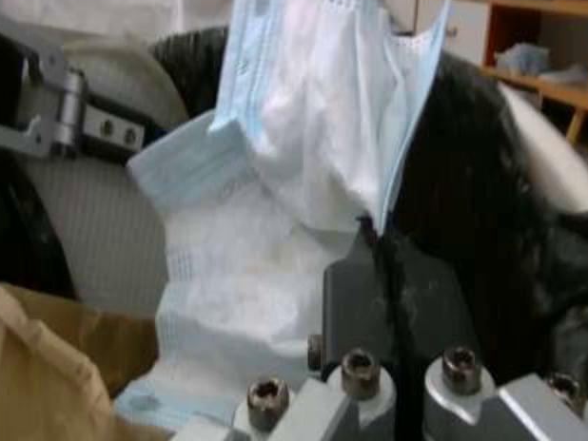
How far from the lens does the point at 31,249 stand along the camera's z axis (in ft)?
0.726

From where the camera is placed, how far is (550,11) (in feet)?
5.590

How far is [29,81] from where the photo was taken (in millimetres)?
204

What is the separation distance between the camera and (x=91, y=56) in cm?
22.6

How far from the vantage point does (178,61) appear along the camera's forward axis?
244 mm

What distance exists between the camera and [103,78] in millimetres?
227

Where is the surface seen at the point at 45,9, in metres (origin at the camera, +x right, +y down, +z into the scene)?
(-0.232, -0.149, 0.469)

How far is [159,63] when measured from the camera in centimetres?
24.2

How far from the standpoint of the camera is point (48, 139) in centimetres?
20.6

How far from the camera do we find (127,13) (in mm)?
473
